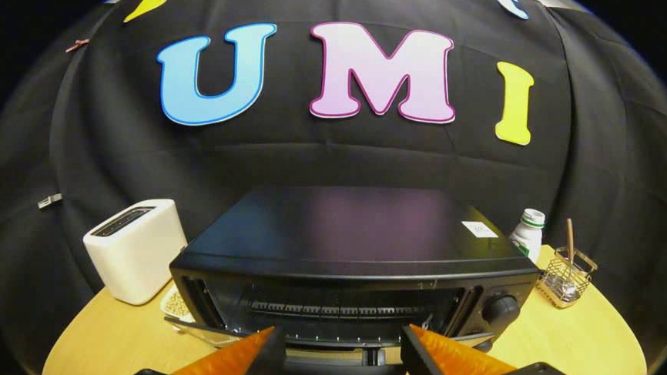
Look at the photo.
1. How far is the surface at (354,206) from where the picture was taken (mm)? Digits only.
296
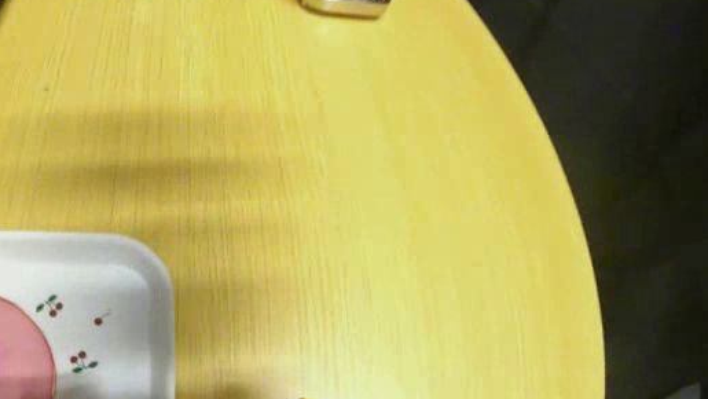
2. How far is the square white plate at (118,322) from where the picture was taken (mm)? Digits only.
176
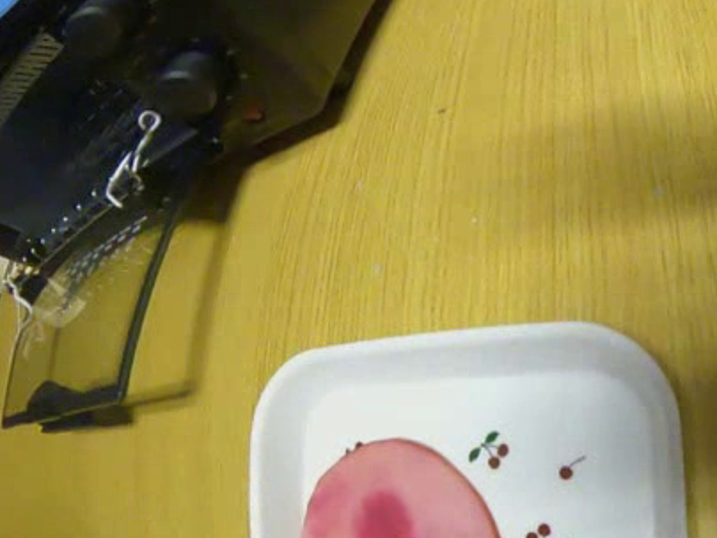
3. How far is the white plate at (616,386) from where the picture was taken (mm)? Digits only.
146
